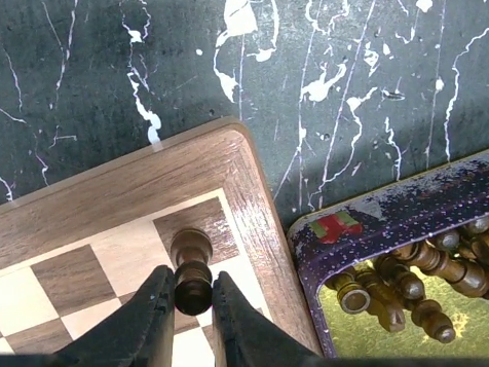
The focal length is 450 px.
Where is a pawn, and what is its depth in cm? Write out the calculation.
Position in the image: (387, 308)
Edges: (356, 275), (404, 326)
Size in the image = √((404 − 356)² + (326 − 275)²) = 70 px
Actual size ≈ 3.3 cm
Distance = focal length × actual size ÷ size in the image = 450 × 3.3 ÷ 70 = 21.2 cm
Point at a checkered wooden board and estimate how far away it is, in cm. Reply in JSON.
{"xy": [27, 307], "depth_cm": 21.1}
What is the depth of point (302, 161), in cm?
21.4
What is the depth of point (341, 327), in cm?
24.3
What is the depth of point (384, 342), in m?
0.249
